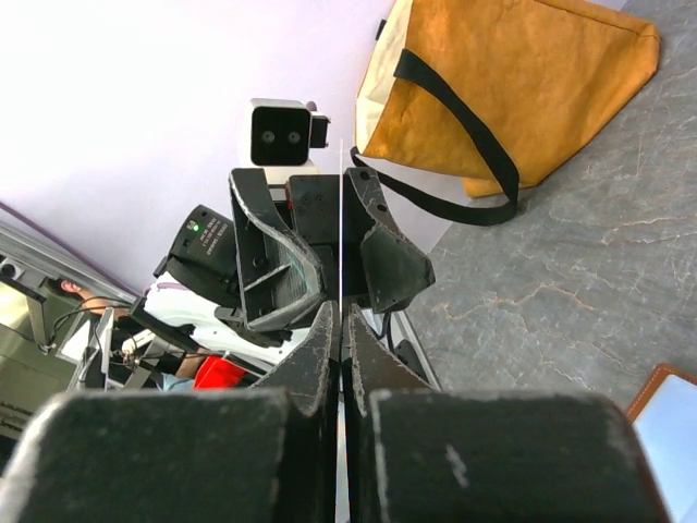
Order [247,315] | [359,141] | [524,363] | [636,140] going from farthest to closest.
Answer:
1. [359,141]
2. [636,140]
3. [524,363]
4. [247,315]

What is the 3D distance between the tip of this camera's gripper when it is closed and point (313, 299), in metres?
0.038

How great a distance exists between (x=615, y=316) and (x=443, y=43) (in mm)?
342

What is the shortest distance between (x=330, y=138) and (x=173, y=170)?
0.274 m

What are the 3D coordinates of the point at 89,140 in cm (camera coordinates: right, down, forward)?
(-42.3, -20.3, 69.6)

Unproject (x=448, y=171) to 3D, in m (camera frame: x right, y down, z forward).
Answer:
(0.135, -0.121, 0.566)

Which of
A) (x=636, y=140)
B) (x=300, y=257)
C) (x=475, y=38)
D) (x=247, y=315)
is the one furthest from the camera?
(x=475, y=38)

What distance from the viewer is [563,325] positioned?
416 millimetres

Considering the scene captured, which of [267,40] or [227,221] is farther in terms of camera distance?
[267,40]

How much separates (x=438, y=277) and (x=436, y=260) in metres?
0.043

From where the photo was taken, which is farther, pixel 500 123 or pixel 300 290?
pixel 500 123

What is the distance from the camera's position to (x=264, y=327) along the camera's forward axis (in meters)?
0.230

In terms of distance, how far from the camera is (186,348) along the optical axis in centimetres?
57.8

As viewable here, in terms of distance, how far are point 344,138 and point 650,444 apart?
23.26 inches

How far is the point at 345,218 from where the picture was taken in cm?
28.7

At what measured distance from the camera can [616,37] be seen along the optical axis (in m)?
0.497

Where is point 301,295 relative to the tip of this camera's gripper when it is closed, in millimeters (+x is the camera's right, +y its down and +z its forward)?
(-19, -3, 47)

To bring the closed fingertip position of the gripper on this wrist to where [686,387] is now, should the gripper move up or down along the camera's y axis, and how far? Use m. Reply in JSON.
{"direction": "down", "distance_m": 0.067}

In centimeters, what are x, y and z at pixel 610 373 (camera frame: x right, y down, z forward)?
(21.8, 9.1, 34.9)

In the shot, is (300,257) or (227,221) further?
(227,221)

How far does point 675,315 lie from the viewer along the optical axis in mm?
329

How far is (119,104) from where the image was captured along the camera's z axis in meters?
0.676

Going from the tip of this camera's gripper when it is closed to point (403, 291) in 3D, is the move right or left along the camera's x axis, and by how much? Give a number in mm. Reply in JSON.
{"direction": "right", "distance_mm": 33}

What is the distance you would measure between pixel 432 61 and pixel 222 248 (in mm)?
331

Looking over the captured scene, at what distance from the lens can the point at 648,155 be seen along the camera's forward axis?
0.436 m

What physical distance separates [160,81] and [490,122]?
50.5 cm

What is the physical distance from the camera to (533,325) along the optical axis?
0.449 meters
